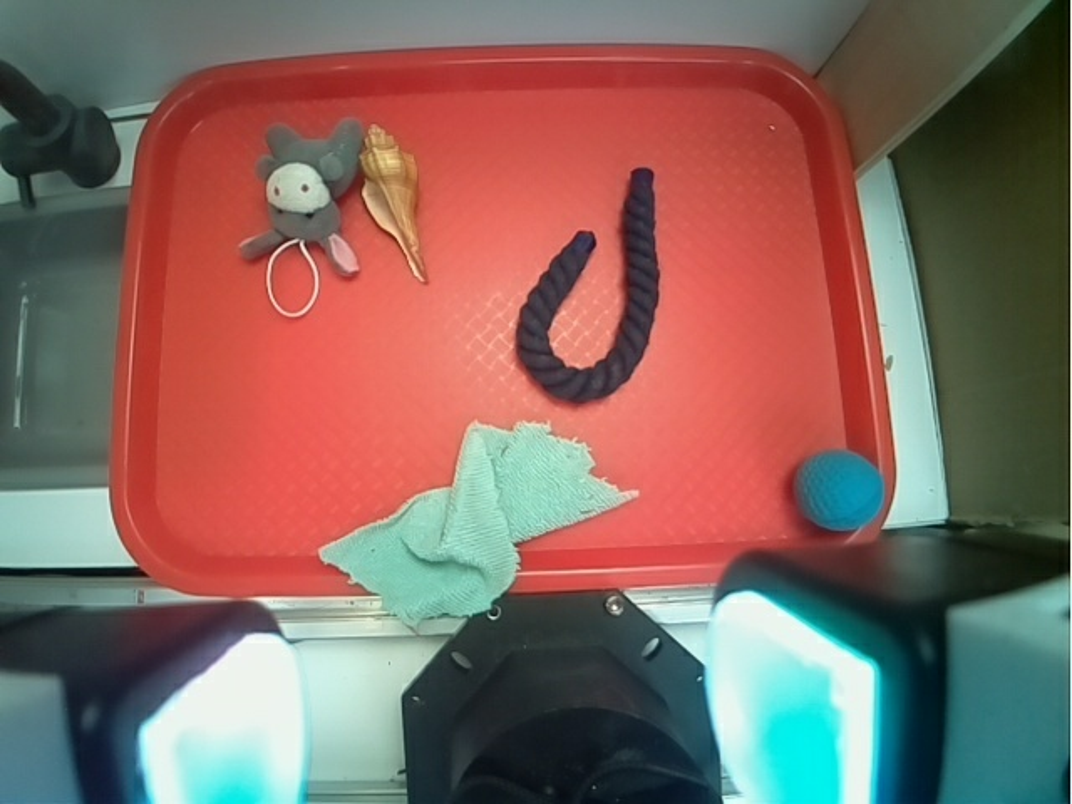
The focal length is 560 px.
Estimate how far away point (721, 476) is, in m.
0.289
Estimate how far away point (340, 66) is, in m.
0.308
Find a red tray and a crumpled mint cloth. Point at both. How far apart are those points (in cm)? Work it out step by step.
Red tray: pixel (218, 469), depth: about 28.9 cm
Crumpled mint cloth: pixel (476, 520), depth: about 26.9 cm
Difference in the image plane: about 14.0 cm
Depth difference = 28.9 - 26.9 = 2.0 cm
Straight-line distance = sqrt(difference in the image plane^2 + depth difference^2) = sqrt(14.0^2 + 2.0^2) = 14.1 cm
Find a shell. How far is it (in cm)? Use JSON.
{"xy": [394, 196], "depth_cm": 28.3}
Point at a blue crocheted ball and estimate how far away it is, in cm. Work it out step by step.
Pixel: (838, 489)
Edge pixels: (794, 490), (885, 490)
Apparent span = 885 - 794 = 91 px
Actual span: about 4.3 cm
Depth = focal length * actual span / apparent span = 560 * 4.3 / 91 = 26.5 cm
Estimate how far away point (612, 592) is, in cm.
27.1
